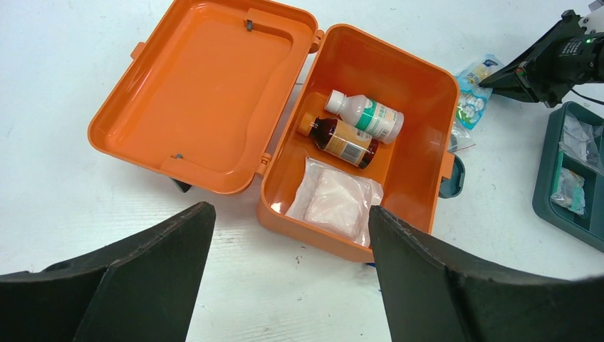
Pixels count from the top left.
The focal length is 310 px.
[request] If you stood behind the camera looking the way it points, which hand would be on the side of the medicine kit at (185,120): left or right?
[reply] Left.
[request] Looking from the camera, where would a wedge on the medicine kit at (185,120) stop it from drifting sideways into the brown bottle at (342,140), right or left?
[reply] Right.
